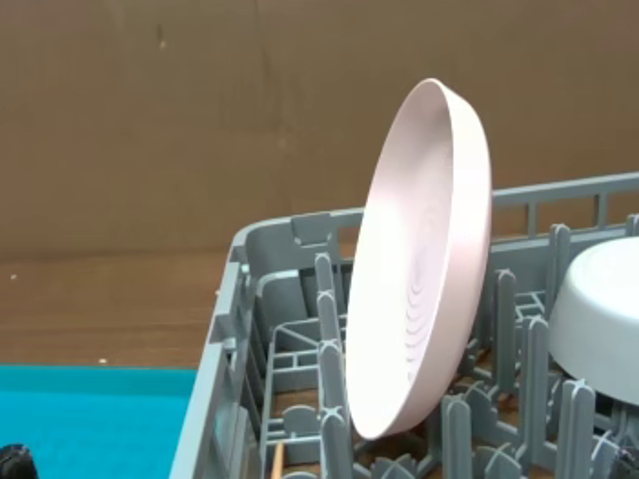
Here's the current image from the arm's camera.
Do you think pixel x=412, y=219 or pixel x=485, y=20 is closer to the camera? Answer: pixel x=412, y=219
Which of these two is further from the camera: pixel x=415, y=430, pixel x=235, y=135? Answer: pixel x=235, y=135
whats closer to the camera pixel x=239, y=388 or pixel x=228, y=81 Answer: pixel x=239, y=388
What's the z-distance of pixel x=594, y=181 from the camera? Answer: about 43.3cm
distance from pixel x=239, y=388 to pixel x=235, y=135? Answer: about 35.2cm
